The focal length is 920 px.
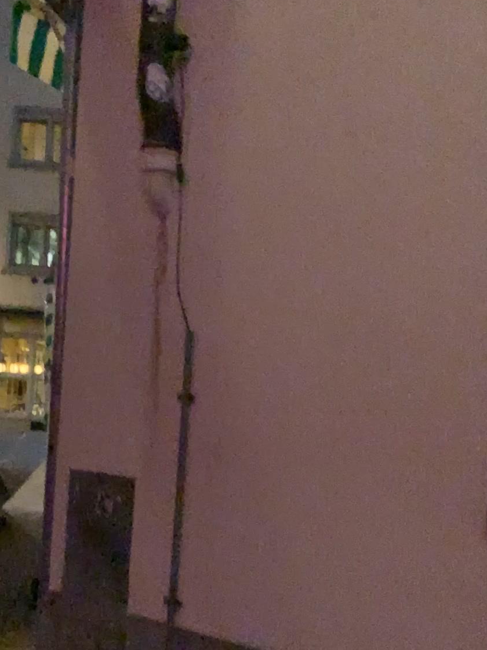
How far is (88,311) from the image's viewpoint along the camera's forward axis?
296 centimetres

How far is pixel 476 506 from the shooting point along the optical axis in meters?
2.12

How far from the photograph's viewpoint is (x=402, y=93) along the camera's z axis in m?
2.33

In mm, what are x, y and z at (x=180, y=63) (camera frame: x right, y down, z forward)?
(-189, -786, 2808)

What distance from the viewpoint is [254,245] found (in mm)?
2580

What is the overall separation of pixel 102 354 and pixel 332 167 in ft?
3.19

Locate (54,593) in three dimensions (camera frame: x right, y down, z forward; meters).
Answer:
(-0.61, 0.87, 2.95)

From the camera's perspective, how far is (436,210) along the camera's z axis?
2242mm

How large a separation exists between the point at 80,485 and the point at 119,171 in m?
1.00

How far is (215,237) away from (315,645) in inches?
45.5

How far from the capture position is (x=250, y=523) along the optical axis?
2.51 m

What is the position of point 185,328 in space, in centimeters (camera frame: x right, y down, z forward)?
(-17, 1, 272)

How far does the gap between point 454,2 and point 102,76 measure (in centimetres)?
118

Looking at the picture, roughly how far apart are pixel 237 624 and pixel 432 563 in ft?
2.05

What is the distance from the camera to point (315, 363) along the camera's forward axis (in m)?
2.42

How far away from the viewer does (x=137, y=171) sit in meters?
2.84

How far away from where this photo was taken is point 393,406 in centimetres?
227
